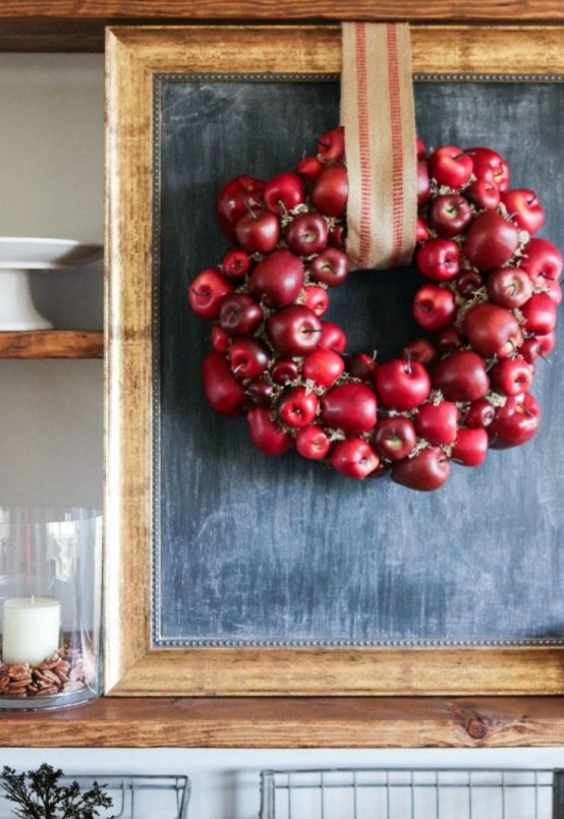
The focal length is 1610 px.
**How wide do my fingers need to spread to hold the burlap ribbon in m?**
0.08

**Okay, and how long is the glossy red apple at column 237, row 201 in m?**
0.07

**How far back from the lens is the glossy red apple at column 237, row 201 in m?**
1.79

